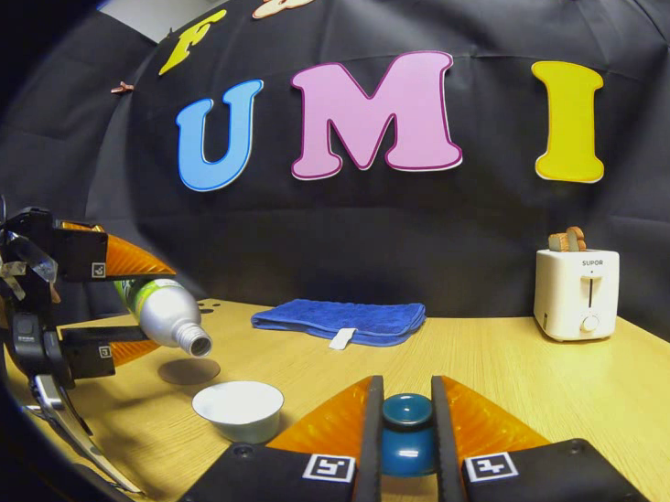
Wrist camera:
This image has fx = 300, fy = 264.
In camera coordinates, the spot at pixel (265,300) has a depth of 83 cm.
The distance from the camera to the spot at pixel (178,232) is 90 cm.
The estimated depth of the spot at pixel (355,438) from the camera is 8 cm.
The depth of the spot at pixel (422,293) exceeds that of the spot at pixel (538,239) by 14 cm.
